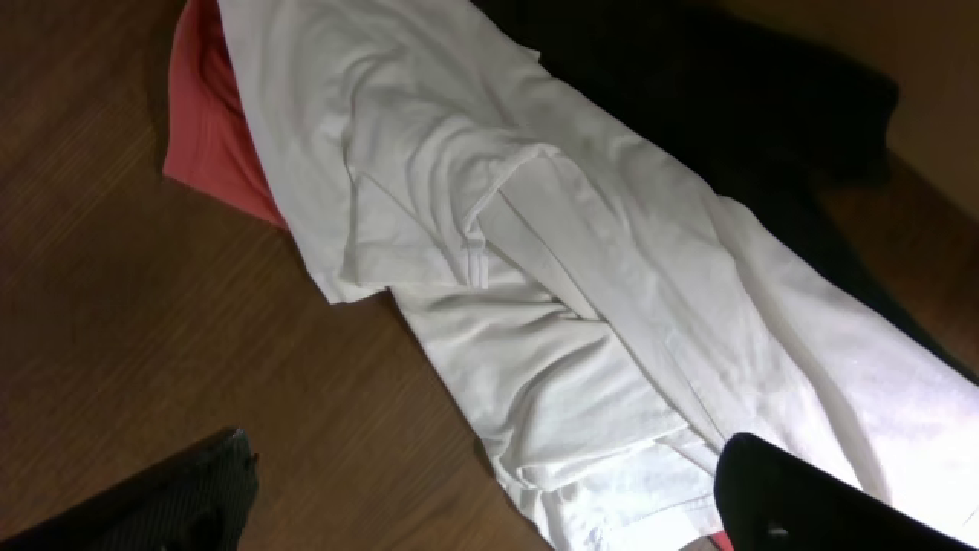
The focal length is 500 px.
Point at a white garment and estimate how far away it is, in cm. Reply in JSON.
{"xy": [439, 155], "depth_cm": 27.5}
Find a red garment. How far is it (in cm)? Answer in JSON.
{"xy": [211, 158], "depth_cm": 28.8}
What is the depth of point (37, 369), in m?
0.280
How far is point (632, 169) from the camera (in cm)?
29.5
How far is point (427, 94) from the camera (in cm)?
28.5
